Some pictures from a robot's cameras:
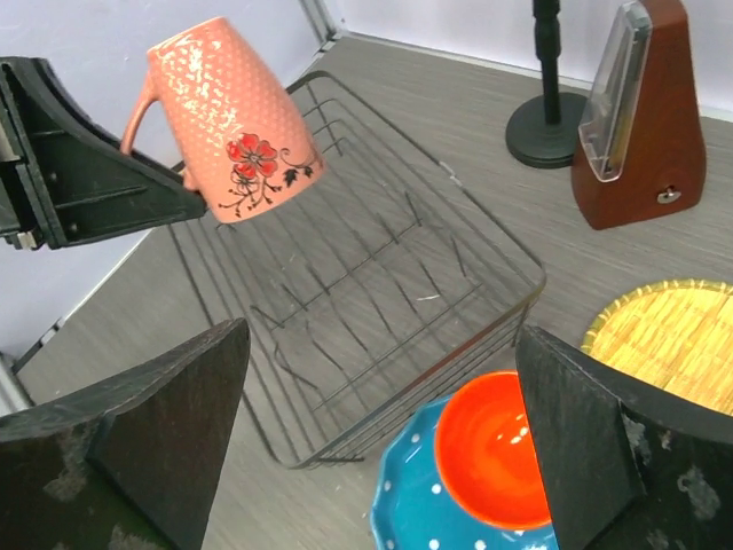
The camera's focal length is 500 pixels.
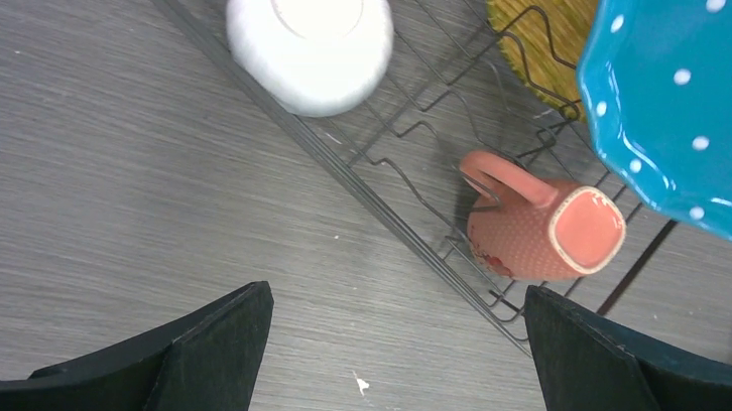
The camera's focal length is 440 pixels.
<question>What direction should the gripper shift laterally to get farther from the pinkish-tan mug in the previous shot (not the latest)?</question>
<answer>right</answer>
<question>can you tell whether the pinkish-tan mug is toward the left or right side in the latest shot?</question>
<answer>right</answer>
